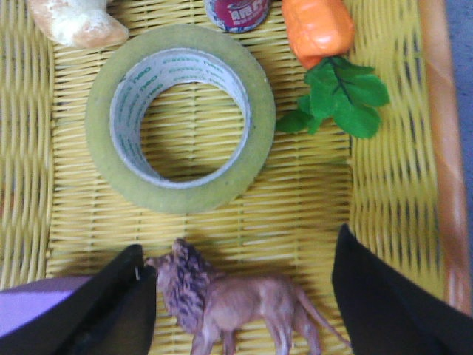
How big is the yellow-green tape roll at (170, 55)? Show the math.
Actual size ≈ 11.0 cm
Edges: (86, 118), (274, 118)
Apparent size = 274 − 86 = 188 px
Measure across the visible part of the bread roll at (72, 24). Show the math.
Actual size ≈ 5.5 cm
Edges: (36, 24), (120, 24)
Apparent size = 120 − 36 = 84 px
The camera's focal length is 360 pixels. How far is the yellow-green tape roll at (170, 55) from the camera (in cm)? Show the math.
Depth = focal length × actual size / apparent size = 360 × 11.0 / 188 = 21.1 cm
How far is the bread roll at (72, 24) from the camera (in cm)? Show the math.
Depth = focal length × actual size / apparent size = 360 × 5.5 / 84 = 23.6 cm
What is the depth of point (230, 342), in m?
0.224
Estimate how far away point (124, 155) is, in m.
0.209
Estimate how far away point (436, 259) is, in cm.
18.4
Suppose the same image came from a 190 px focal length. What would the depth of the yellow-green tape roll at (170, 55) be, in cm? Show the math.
Depth = focal length × actual size / apparent size = 190 × 11.0 / 188 = 11.1 cm
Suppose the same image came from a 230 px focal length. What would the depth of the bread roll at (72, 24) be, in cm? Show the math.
Depth = focal length × actual size / apparent size = 230 × 5.5 / 84 = 15.1 cm
